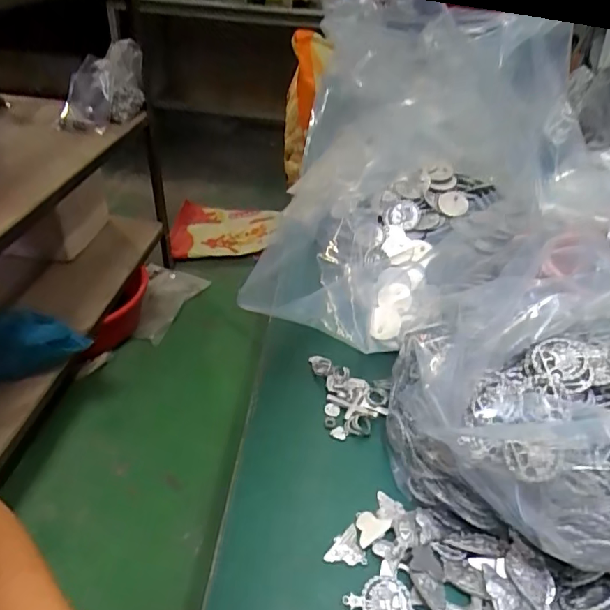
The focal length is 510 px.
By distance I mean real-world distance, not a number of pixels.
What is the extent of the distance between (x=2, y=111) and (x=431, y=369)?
148.6cm

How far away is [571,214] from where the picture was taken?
61.8 cm

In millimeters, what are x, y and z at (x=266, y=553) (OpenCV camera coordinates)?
(-28, 184, 374)

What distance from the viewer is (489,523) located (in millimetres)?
390

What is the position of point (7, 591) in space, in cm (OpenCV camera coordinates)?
(-18.0, 17.3, 30.6)

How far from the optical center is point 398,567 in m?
0.366

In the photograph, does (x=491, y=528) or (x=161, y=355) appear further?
(x=161, y=355)

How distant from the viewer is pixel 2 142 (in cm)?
132.4

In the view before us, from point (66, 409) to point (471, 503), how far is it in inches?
47.59

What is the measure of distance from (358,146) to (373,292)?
0.307 m

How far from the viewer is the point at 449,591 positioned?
358 mm

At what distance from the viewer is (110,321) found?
143.7cm

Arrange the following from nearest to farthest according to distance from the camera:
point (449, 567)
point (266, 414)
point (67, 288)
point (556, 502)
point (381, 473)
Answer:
1. point (556, 502)
2. point (449, 567)
3. point (381, 473)
4. point (266, 414)
5. point (67, 288)

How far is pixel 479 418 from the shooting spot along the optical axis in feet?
1.125

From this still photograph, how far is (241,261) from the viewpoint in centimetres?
186.6

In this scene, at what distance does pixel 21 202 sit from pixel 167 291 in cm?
66.1

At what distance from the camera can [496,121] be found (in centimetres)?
67.6

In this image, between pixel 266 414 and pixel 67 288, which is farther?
pixel 67 288

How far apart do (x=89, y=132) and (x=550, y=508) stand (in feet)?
4.453

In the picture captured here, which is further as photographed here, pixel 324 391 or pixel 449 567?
pixel 324 391

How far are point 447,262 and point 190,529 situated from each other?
88.1 centimetres

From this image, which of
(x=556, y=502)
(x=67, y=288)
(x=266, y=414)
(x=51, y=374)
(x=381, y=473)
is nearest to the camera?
(x=556, y=502)

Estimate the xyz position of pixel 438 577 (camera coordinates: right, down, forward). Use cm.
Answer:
(9.5, 19.4, 36.1)
